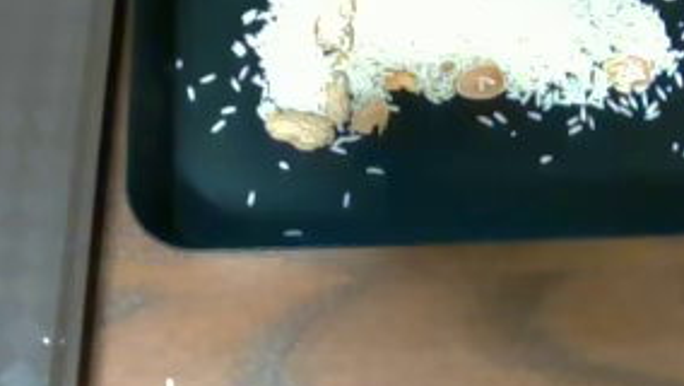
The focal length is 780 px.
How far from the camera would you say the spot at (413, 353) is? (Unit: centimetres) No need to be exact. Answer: 30cm.
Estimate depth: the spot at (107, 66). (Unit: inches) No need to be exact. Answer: 13in.
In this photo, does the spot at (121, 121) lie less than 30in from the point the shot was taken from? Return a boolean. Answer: True
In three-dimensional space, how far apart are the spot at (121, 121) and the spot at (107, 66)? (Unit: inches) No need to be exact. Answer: 1in.
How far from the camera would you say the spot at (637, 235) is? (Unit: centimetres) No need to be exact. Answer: 31cm.
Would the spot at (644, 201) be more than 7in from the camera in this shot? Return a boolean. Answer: True
